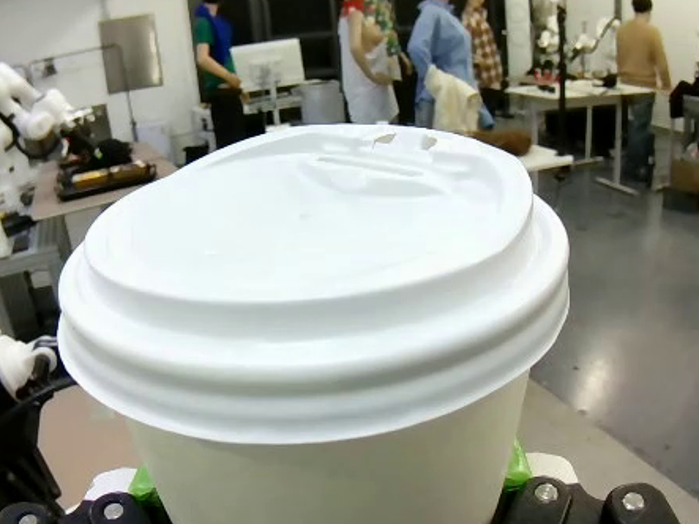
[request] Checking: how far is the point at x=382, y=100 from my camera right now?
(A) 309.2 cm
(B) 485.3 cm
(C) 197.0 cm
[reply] A
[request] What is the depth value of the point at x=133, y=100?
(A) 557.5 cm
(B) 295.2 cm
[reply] A
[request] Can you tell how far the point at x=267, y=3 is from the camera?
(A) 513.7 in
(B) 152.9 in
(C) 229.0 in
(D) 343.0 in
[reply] C
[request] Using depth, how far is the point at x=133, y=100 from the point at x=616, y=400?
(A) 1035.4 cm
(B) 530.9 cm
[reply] B
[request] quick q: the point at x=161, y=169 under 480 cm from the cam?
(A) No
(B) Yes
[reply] B
